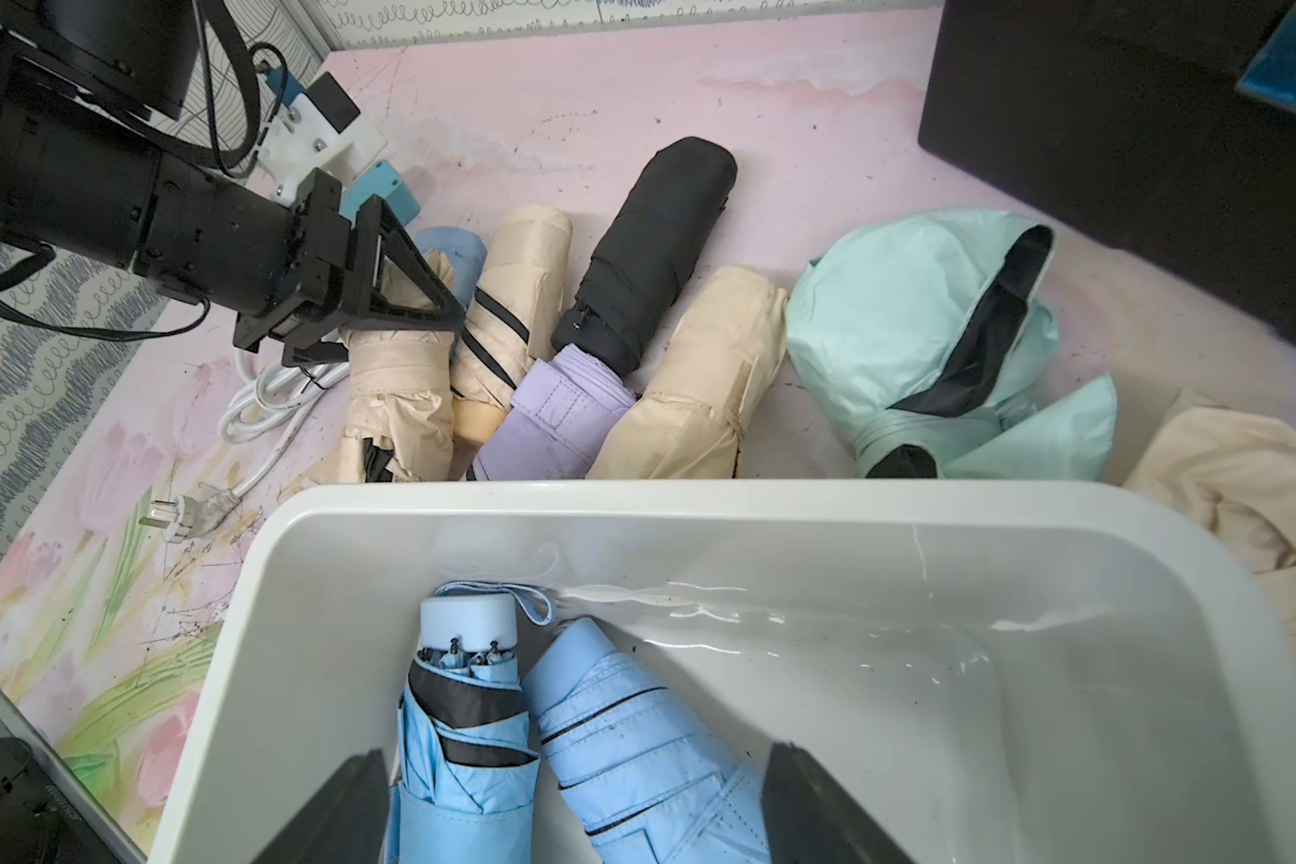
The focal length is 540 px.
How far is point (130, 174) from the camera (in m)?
0.224
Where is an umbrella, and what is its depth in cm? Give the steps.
Pixel: (659, 793)
Endpoints: (597, 851), (736, 756)
Apparent span = √((736 - 597)² + (851 - 756)²) = 168 px
True span ≈ 7.1 cm
Depth = focal length × true span / apparent span = 540 × 7.1 / 168 = 22.8 cm
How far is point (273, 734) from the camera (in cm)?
21.0
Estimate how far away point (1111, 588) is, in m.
0.140
